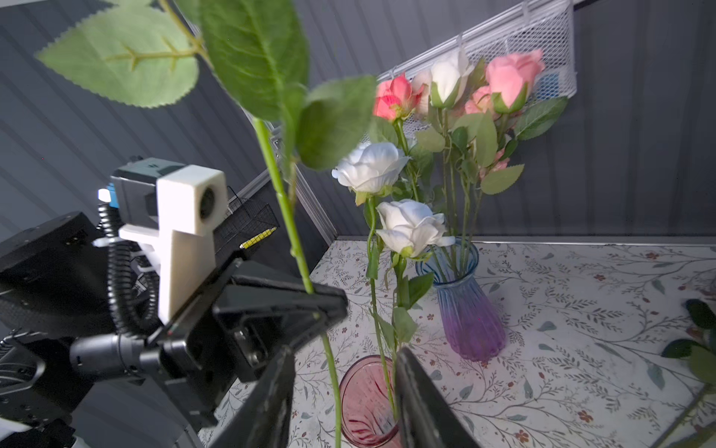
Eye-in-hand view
Q1. Can you tell me how I should move the hand, sideways, vertically and forward or back, to get to the pink vase seen at (x=364, y=400)?
(1) 3 cm to the left, 28 cm up, 14 cm forward (2) 3 cm to the right, 28 cm down, 14 cm forward (3) 3 cm to the right, 28 cm up, 14 cm forward (4) 3 cm to the left, 28 cm down, 14 cm forward
A1. 2

Q2. Looking at this frame, how far are the fingertips from the blue-purple vase seen at (x=464, y=310)?
(1) 19 cm (2) 9 cm (3) 81 cm (4) 40 cm
A2. 4

